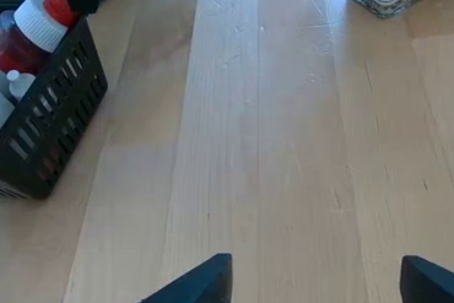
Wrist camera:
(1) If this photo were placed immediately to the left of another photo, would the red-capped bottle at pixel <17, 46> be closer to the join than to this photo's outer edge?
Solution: No
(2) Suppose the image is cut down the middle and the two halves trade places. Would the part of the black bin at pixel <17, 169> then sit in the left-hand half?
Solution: No
